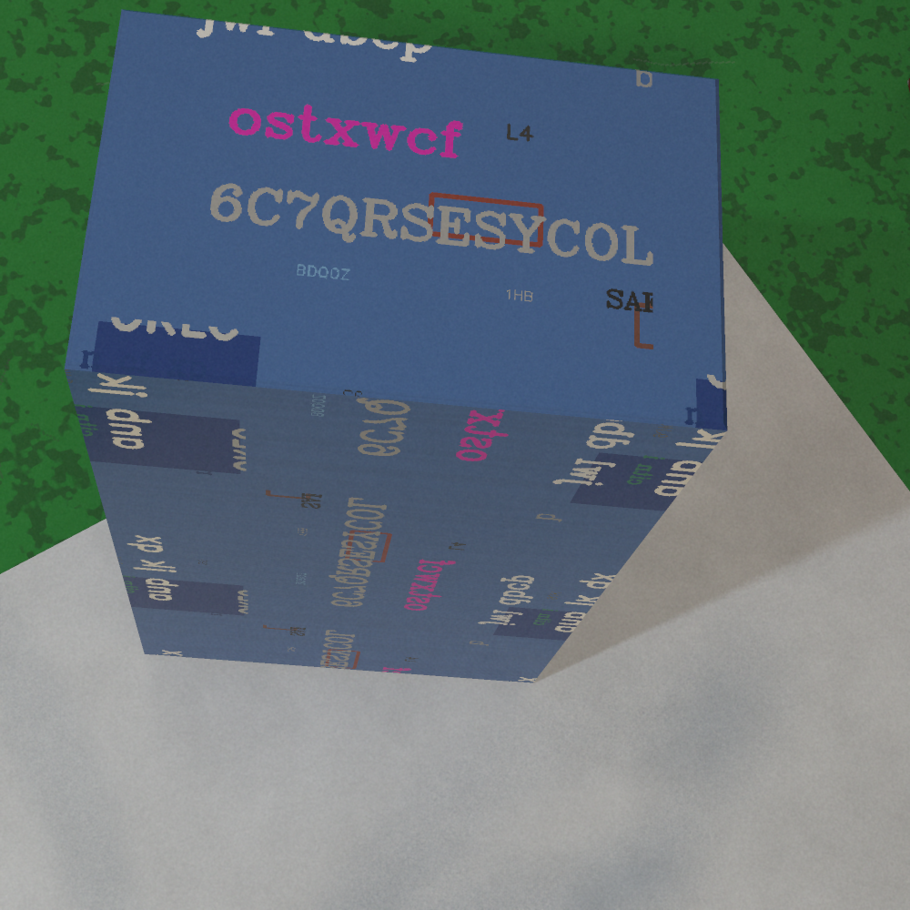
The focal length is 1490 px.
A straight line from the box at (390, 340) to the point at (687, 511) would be 7.5 inches long.
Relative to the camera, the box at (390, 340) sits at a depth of 8.3 inches.
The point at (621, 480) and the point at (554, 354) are 1.2 inches apart.
